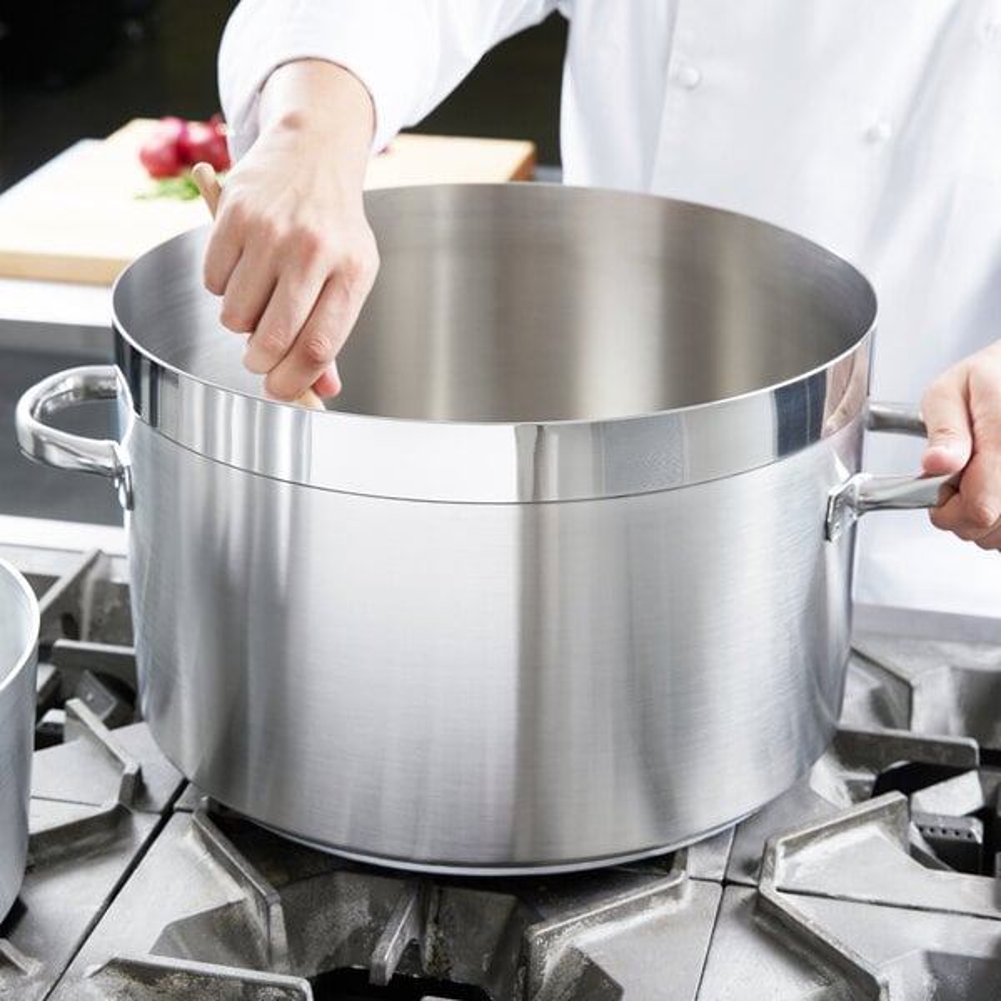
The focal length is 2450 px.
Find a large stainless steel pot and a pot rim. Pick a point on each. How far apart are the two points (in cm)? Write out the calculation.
Large stainless steel pot: pixel (499, 533), depth ~ 122.7 cm
Pot rim: pixel (492, 442), depth ~ 121.6 cm
Difference across the image ~ 4.5 cm
Depth difference = 122.7 - 121.6 = 1.1 cm
Total distance = sqrt(difference across the image**2 + depth difference**2) = sqrt(4.5**2 + 1.1**2) = 4.6 cm
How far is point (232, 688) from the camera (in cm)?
132.1
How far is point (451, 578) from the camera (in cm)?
123.3
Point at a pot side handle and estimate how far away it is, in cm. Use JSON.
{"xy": [65, 441], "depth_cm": 138.6}
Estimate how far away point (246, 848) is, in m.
1.396
